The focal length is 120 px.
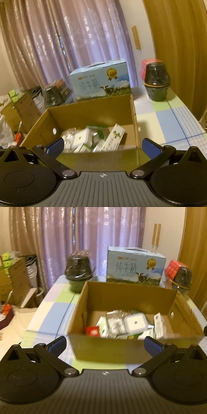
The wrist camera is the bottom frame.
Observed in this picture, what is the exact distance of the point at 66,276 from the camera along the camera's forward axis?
19.22 inches

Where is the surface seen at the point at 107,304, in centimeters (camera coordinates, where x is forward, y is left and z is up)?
(43.6, -1.4, 2.0)

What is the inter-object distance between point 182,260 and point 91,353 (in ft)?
2.555

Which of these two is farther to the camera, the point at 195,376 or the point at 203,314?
the point at 203,314

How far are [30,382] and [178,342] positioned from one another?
0.913ft

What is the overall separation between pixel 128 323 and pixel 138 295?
11.6 cm

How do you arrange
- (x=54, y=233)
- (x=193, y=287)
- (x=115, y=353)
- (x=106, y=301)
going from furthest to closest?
(x=54, y=233)
(x=193, y=287)
(x=106, y=301)
(x=115, y=353)

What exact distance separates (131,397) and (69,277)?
0.499 metres

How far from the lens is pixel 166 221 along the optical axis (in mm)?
636

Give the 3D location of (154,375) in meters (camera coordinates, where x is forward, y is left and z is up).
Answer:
(0.054, -0.028, -0.036)

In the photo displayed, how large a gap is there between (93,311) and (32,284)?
124.4 centimetres

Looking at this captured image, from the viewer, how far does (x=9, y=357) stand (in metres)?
0.064

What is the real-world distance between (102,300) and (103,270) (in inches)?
46.44

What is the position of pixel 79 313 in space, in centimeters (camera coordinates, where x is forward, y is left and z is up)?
(29.7, 6.2, -0.6)

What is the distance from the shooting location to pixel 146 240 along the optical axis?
1.088 metres

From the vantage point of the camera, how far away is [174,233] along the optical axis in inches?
23.09

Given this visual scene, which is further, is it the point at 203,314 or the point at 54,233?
the point at 54,233

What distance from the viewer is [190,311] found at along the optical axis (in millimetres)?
291

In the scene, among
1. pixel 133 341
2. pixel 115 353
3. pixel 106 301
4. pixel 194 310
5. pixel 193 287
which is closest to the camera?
pixel 133 341

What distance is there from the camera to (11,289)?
0.814 metres

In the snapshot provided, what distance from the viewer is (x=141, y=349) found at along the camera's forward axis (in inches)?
9.48

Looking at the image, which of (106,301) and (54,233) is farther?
(54,233)

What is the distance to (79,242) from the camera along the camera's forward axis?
4.086ft
